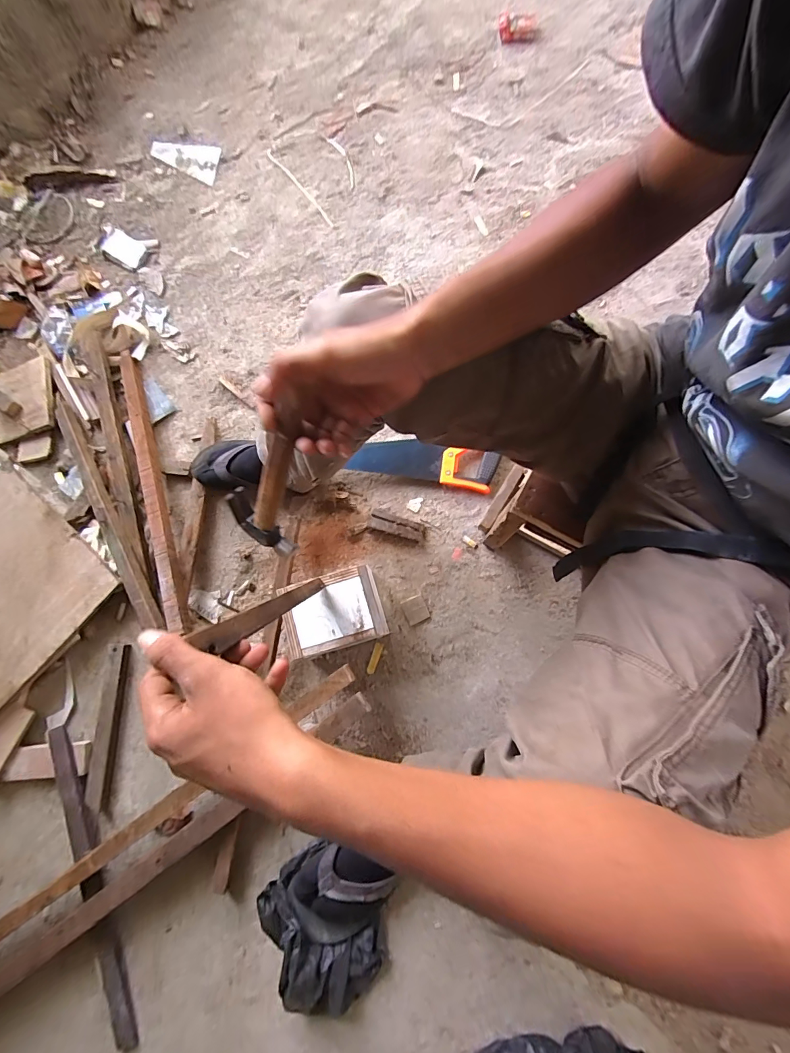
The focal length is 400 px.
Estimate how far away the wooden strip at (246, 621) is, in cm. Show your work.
Endpoints: (191, 645), (325, 585)
Actual span ≈ 16.5 cm
Apparent span = √((325 − 191)² + (645 − 585)²) = 147 px
Distance from the camera = focal length × actual span / apparent span = 400 × 16.5 / 147 = 44.9 cm
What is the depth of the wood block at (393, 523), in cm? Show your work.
Endpoints: (368, 517), (425, 533)
Actual span ≈ 11.6 cm
Apparent span = √((425 − 368)² + (533 − 517)²) = 59 px
Distance from the camera = focal length × actual span / apparent span = 400 × 11.6 / 59 = 78.6 cm
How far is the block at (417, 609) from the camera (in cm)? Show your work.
Endpoints: (409, 597), (422, 623)
Actual span ≈ 5.5 cm
Apparent span = √((422 − 409)² + (623 − 597)²) = 29 px
Distance from the camera = focal length × actual span / apparent span = 400 × 5.5 / 29 = 75.9 cm
